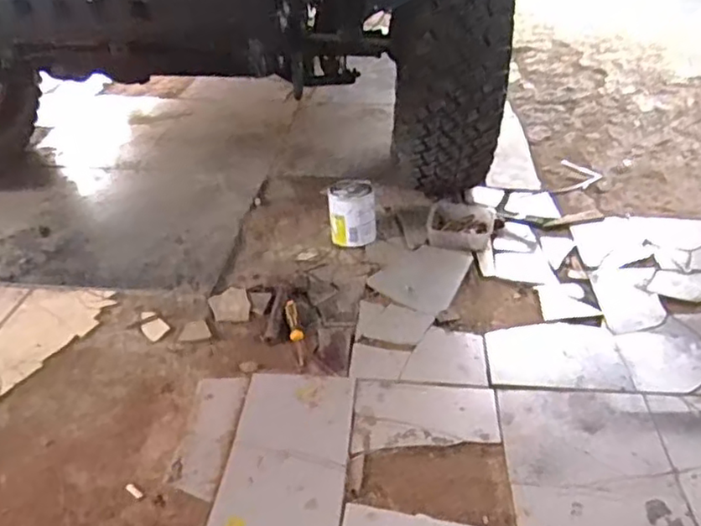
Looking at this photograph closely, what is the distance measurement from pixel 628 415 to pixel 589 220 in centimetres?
70.6

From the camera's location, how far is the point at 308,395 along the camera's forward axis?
1115 mm

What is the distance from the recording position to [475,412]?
1.103m

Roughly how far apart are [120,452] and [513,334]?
735 mm

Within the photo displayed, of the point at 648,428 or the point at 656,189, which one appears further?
the point at 656,189

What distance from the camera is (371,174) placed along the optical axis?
1.883 metres

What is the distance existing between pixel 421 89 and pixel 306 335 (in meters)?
0.600

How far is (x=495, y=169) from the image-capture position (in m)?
1.892

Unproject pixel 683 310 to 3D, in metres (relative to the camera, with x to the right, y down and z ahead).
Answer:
(0.670, 0.097, 1.330)

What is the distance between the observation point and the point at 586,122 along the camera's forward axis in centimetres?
218.8

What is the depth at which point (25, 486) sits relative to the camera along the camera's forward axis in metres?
0.976

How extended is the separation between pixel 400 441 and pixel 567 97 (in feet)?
5.711

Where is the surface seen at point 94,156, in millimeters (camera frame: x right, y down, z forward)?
(-856, -355, 2154)

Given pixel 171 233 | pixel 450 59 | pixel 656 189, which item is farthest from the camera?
pixel 656 189

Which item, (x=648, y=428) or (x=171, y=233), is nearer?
(x=648, y=428)

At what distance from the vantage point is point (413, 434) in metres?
1.065

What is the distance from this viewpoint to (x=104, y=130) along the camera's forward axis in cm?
225.5

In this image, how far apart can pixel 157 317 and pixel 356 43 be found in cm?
78.6

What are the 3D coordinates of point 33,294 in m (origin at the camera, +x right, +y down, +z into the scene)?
(-0.680, 0.068, 1.375)

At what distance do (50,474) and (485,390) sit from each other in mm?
725

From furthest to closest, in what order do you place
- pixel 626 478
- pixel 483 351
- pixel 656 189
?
1. pixel 656 189
2. pixel 483 351
3. pixel 626 478

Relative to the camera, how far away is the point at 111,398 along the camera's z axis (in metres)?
1.131
